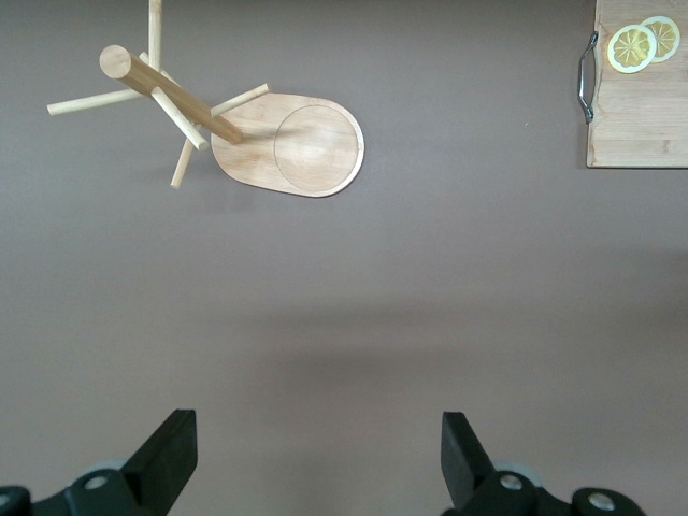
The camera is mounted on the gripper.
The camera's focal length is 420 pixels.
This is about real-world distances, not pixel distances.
<question>Find the distance between the point at (10, 337) and the point at (595, 449). Answer in a sentence.</question>
<answer>The distance separating the point at (10, 337) and the point at (595, 449) is roughly 91.2 cm.</answer>
<question>Distance of the point at (282, 99) from the lens? Answer in a sentence.</question>
<answer>The point at (282, 99) appears at a camera distance of 57.7 cm.</answer>
<question>Give me the range from the camera to the point at (550, 225). Answer in a sentence.</question>
<answer>The picture puts the point at (550, 225) at a depth of 58.9 cm.</answer>
<question>Would the point at (574, 489) be farther from the viewpoint than the point at (671, 68)?</question>
<answer>Yes.</answer>
<question>What's the as-the-crow-flies distance from the point at (210, 170) to the point at (550, 225)? Answer in a sentence.</question>
<answer>The actual distance between the point at (210, 170) and the point at (550, 225) is close to 49.4 cm.</answer>
